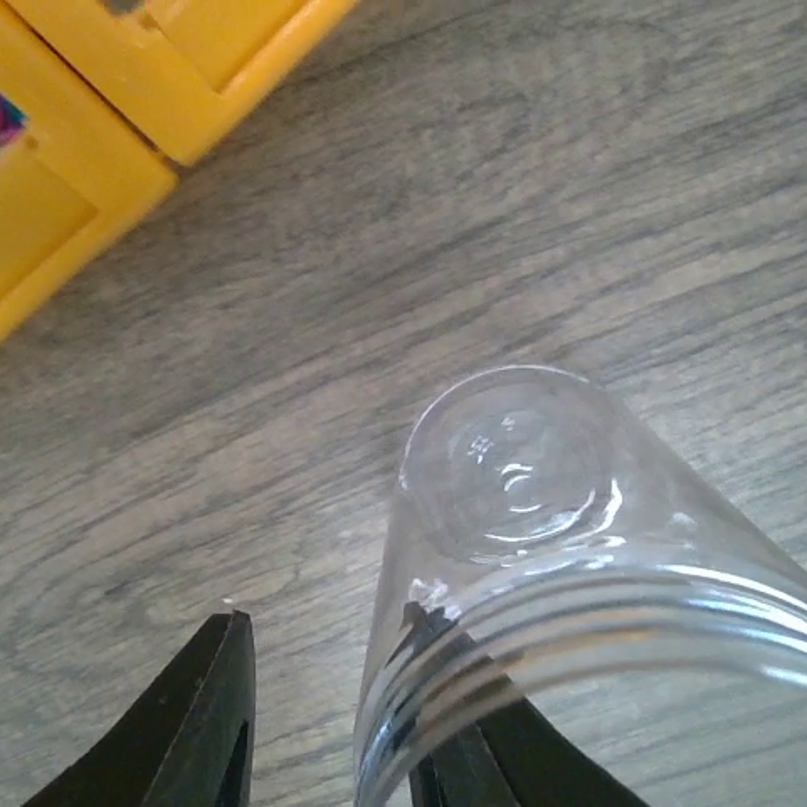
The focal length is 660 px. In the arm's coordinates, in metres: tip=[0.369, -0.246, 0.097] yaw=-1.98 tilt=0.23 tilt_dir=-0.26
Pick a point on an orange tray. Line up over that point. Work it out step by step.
Orange tray: pixel (36, 202)
Where the gripper would land: (340, 470)
Gap right in the image: about -0.058 m
Gap up in the image: about 0.068 m
Image right, in the arm's axes = (cos(yaw), sin(yaw)) = (cos(-1.98), sin(-1.98)) = (-0.398, -0.917)
Image up, in the arm's axes = (-sin(yaw), cos(yaw)) = (0.917, -0.398)
Move = gap right * image right + gap up * image up = -0.058 * (-0.398, -0.917) + 0.068 * (0.917, -0.398) = (0.085, 0.026) m
Target = tip + move = (0.369, -0.246) + (0.085, 0.026) = (0.454, -0.220) m
Length of the move = sqrt(0.085^2 + 0.026^2) = 0.089 m
Lined up already (within 0.02 m)? 0.089 >= 0.02, so no
